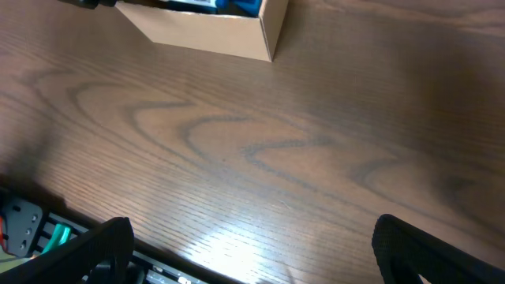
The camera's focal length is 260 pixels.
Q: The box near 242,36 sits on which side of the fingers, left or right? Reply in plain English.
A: Relative to my fingers, the box near 242,36 is on my left.
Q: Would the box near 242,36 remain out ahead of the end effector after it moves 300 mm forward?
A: Nope
